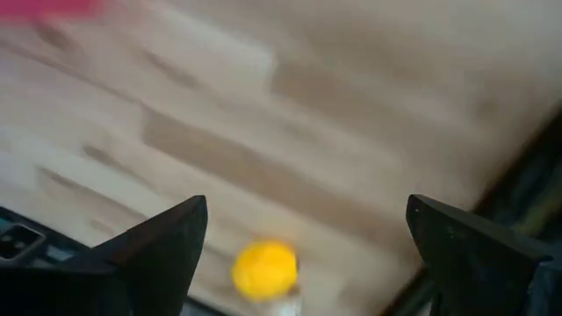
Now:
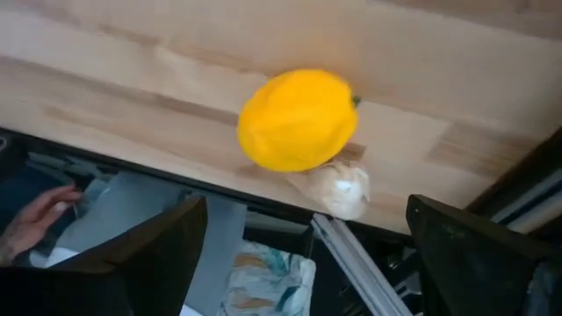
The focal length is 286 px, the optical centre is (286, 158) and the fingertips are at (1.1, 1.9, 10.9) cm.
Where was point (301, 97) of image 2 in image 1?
[272, 258]
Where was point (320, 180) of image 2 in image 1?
[272, 306]
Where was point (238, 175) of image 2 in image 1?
[213, 292]
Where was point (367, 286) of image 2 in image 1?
out of view
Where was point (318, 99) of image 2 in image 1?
[280, 261]
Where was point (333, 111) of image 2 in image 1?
[286, 268]
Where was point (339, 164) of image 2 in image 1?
[285, 297]
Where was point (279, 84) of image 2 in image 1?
[261, 249]
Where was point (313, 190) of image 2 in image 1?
[267, 312]
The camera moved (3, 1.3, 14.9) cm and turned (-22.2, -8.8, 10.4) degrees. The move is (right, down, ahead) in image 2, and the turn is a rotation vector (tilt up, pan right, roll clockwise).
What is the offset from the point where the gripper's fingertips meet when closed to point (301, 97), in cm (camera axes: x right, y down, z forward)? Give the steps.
In image 1: (272, 258)
Lens distortion: small
With the camera's turn undone = (272, 258) rotated by (22.2, 8.8, -10.4) degrees = (324, 141)
Disparity in y = 141 - 97 = 44 px
Pixels from centre = 141 - 158 = -17 px
Depth = (focal length × move down - pixels from centre × move ahead) / disparity = (286 × 1.3 - (-17) × 14.9) / 44 = (371.8 - (-253.3)) / 44 = 625.1 / 44 = 14.2 cm
Right of the camera = (x - centre x) × depth / focal length = (301 - 286) × 14.2 / 286 = 0.7 cm
Down from the camera = (y - centre y) × depth / focal length = (97 - 158) × 14.2 / 286 = -3.0 cm
Offset = (right, down, depth) - fingertips = (0.7, -3.0, 14.2) - (1.1, 1.9, 10.9) = (-0.4, -4.9, 3.3) cm
Would the fingertips close on that exact spot? no
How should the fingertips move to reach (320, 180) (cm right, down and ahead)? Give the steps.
In image 1: (272, 306)
Lens distortion: small, but the parallax is too slight for a reliable depth
Depth by eye ≈ 19.0 cm
Right of the camera = (x - centre x) × depth / focal length = (320 - 286) × 19.0 / 286 = 2.3 cm
Down from the camera = (y - centre y) × depth / focal length = (180 - 158) × 19.0 / 286 = 1.5 cm
Offset = (right, down, depth) - fingertips = (2.3, 1.5, 19.0) - (1.1, 1.9, 10.9) = (1.2, -0.4, 8.1) cm
Would the fingertips close on that exact spot? no
